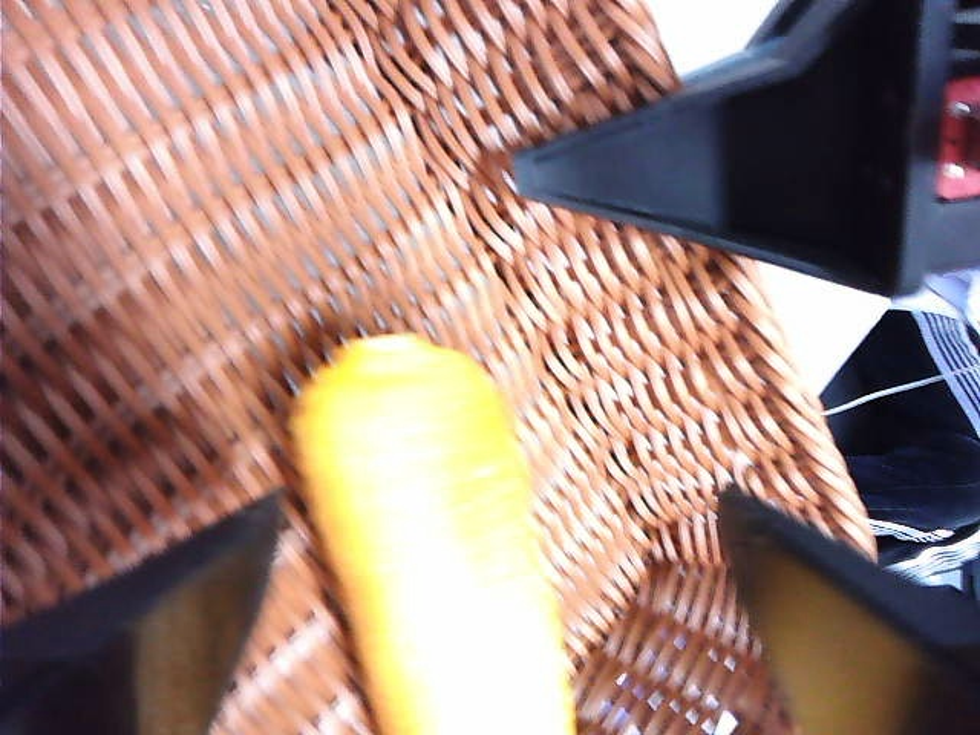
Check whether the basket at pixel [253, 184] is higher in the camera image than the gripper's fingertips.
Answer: Yes
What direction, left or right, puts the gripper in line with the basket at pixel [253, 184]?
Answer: Left
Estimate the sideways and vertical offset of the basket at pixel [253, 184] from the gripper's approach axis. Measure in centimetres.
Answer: 6.5 centimetres left / 5.3 centimetres up
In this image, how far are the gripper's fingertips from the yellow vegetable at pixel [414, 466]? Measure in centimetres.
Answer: About 5.1 centimetres
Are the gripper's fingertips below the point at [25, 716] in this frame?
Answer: No
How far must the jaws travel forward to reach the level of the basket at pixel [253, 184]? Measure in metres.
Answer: About 0.075 metres
